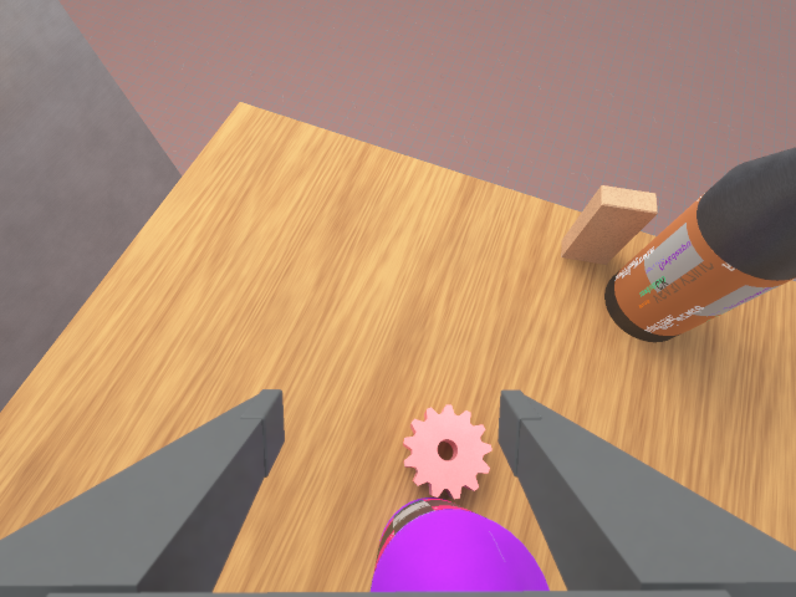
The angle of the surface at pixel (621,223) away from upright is 0 degrees.
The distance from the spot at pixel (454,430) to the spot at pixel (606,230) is 0.166 meters.
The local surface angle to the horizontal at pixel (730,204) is 64 degrees.
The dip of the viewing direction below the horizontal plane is 67 degrees.
